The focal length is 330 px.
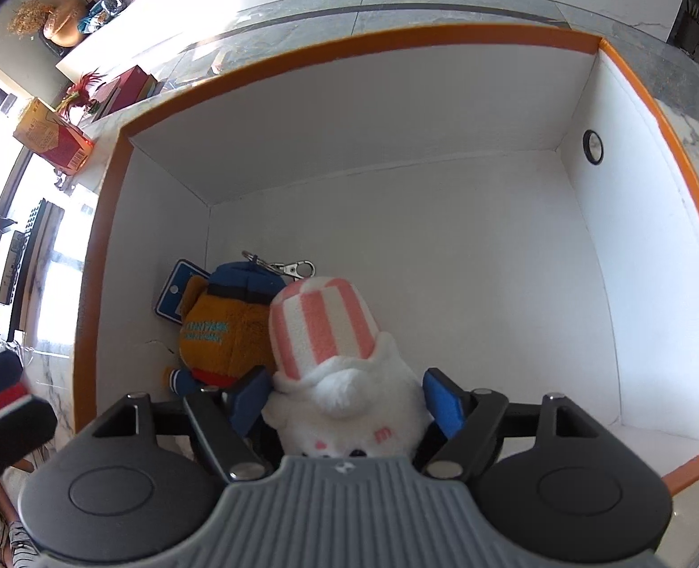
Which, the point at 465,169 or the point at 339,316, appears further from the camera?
the point at 465,169

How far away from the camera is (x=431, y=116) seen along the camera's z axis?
0.182 meters

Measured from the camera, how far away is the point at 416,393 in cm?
11.5

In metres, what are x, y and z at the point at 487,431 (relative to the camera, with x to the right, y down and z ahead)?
(0.033, 0.035, 0.070)

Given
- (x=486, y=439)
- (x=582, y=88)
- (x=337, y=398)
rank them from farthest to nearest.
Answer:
(x=582, y=88), (x=337, y=398), (x=486, y=439)

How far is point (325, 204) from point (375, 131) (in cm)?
5.9

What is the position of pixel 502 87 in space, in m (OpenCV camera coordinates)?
(0.088, -0.117, 0.157)

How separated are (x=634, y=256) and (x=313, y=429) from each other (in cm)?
18.9

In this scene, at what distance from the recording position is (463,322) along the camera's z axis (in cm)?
17.9

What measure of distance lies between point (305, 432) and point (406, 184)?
16.7 centimetres

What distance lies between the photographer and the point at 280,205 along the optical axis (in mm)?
228

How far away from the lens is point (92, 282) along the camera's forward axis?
12.8 centimetres

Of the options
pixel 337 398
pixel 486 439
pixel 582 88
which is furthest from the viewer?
pixel 582 88

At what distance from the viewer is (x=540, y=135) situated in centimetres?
18.9

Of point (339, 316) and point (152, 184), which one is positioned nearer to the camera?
point (339, 316)

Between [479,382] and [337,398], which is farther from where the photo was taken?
[479,382]

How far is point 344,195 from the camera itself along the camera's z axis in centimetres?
21.9

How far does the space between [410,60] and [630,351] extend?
0.205m

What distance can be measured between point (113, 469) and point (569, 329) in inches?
8.34

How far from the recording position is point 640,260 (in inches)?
5.26

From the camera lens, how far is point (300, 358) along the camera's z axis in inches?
4.46

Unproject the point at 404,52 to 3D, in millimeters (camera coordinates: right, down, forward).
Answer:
(27, -118, 138)

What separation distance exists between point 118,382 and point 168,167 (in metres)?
0.138
